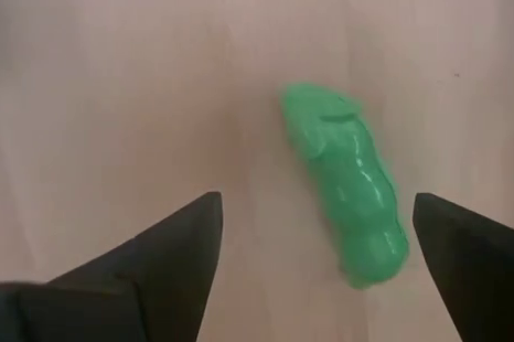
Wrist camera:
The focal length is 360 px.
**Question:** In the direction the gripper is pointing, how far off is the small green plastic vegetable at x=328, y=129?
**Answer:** It's 23 mm.

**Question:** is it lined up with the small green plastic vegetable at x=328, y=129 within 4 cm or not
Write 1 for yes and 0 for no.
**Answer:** 1

